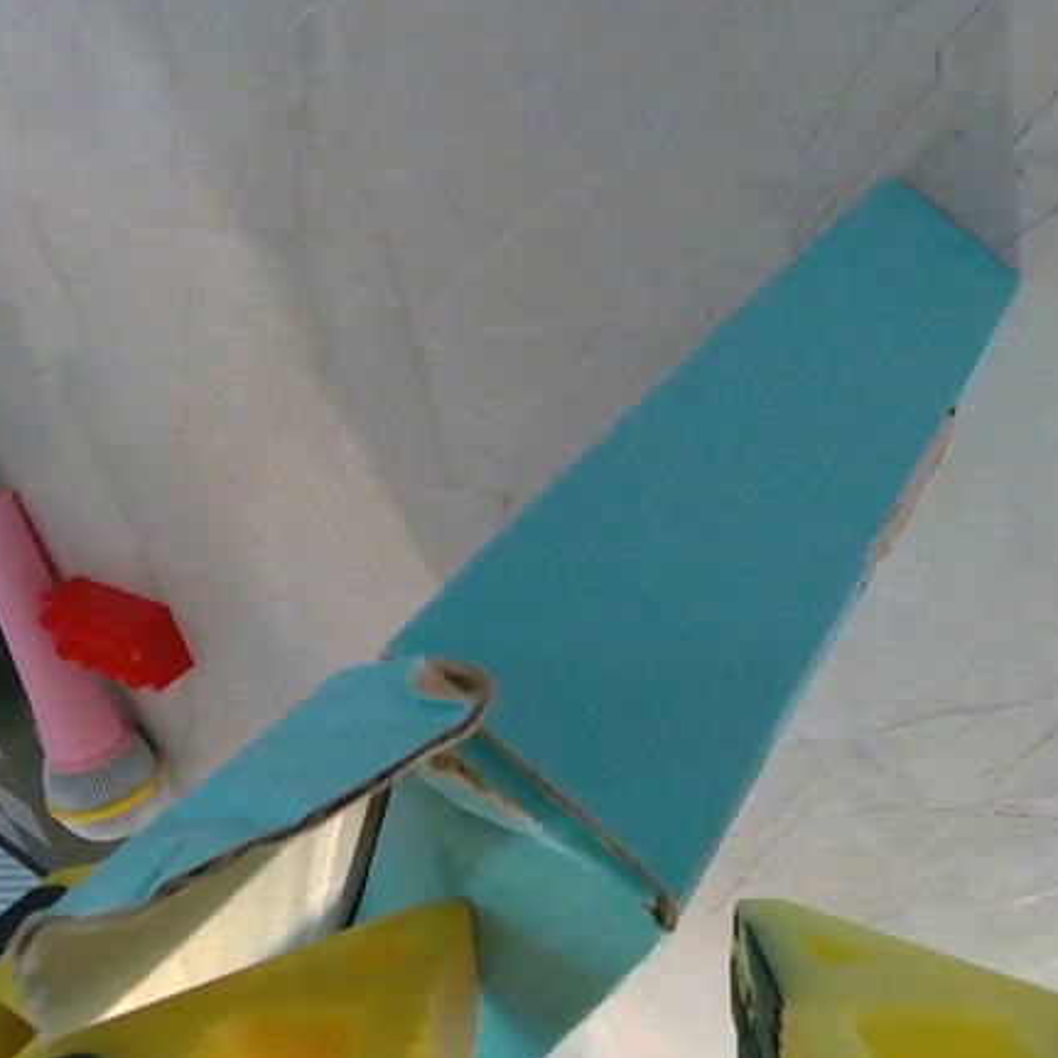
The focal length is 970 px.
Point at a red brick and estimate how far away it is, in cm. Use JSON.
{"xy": [119, 632], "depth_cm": 37.6}
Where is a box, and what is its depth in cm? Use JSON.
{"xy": [700, 558], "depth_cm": 10.0}
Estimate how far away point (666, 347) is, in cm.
19.6
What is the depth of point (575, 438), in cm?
22.2
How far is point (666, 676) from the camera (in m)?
0.09
